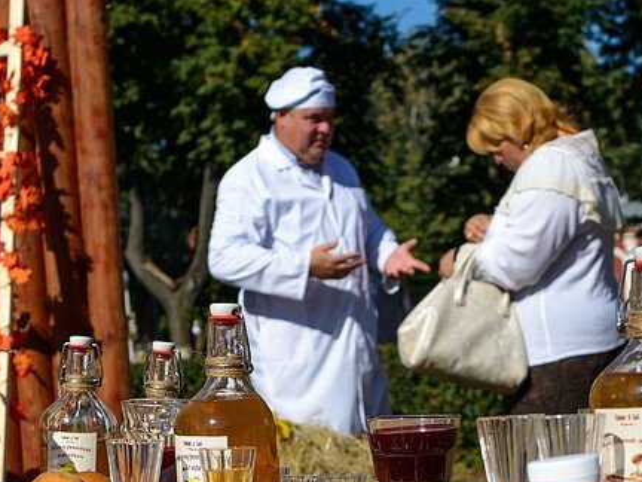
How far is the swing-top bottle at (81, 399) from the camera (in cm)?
250.6
